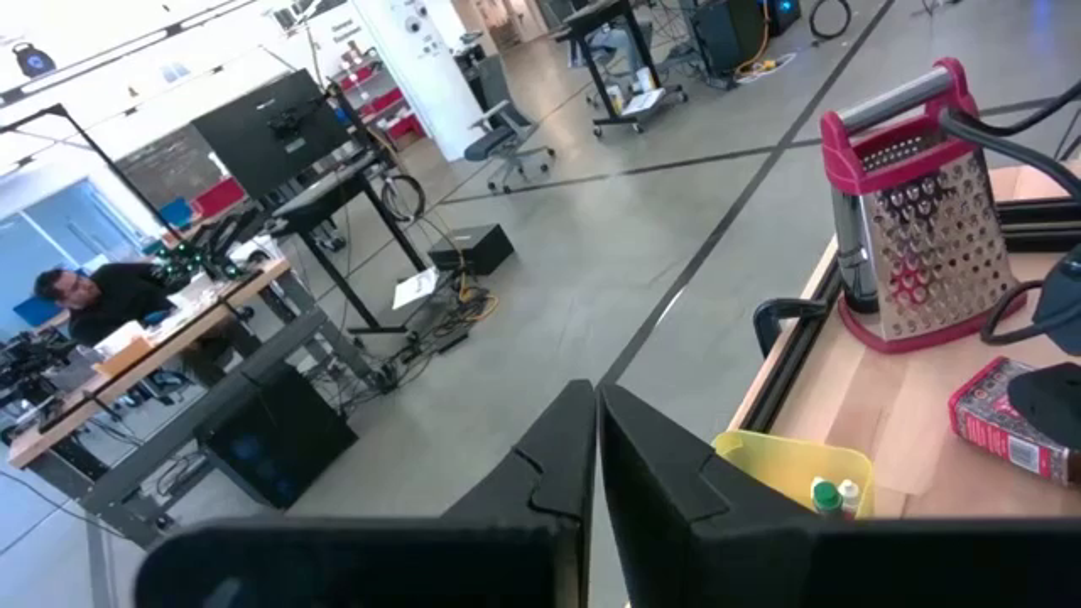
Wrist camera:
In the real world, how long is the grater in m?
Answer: 0.242 m
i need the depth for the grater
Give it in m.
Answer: 0.492 m
